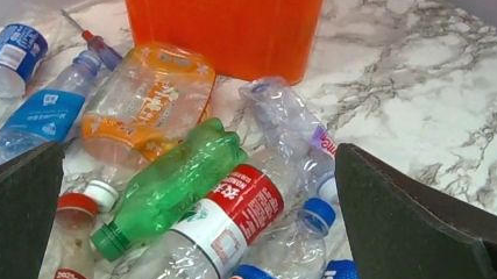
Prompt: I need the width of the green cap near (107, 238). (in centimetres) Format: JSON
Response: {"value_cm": 2.4}

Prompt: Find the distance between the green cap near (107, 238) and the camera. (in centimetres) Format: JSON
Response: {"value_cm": 39.1}

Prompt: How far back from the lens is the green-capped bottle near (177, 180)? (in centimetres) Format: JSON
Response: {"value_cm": 40.6}

